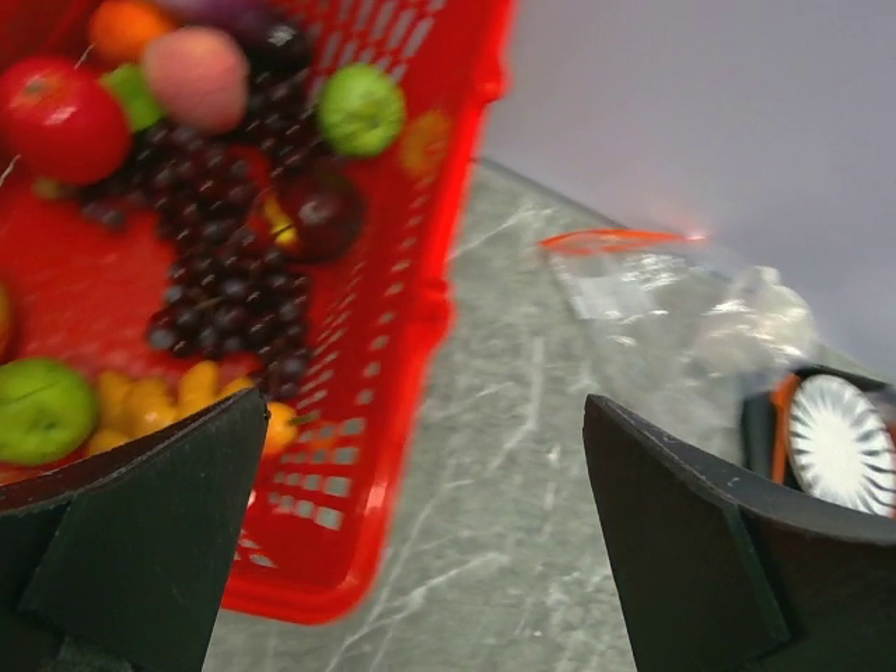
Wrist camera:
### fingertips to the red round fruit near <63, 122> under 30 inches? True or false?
true

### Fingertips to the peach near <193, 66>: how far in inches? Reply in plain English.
I estimate 14.9 inches.

